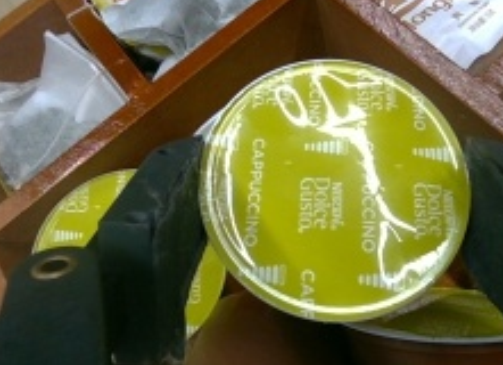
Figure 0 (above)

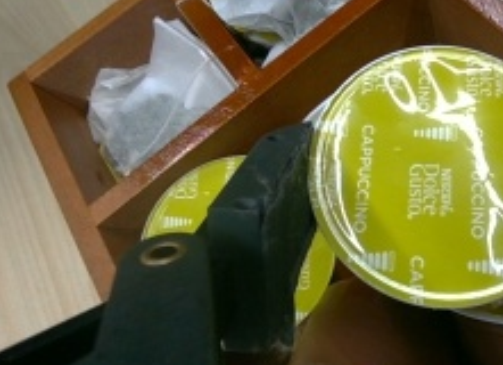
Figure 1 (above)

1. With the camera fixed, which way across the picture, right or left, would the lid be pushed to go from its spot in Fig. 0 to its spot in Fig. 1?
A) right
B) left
A
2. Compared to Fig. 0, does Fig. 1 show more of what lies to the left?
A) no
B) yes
B
